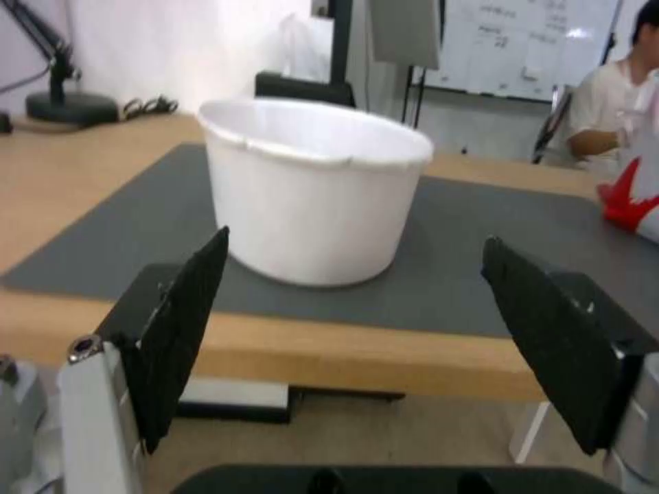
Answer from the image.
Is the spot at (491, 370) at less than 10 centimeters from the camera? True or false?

false

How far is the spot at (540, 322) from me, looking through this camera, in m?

0.096 meters

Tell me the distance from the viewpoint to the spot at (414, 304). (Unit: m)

0.301 meters

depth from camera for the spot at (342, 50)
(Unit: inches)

35.9 inches

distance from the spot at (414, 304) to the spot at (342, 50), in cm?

75.6 centimeters

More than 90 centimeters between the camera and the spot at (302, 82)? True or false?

false

